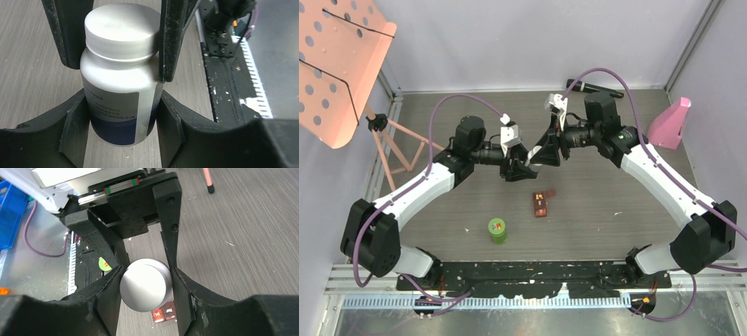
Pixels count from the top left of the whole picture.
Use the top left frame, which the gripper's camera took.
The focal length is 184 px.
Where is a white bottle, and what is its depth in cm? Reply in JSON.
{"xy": [115, 77], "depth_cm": 8.8}
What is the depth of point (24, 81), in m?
0.37
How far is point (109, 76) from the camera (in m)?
0.09
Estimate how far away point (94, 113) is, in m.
0.11
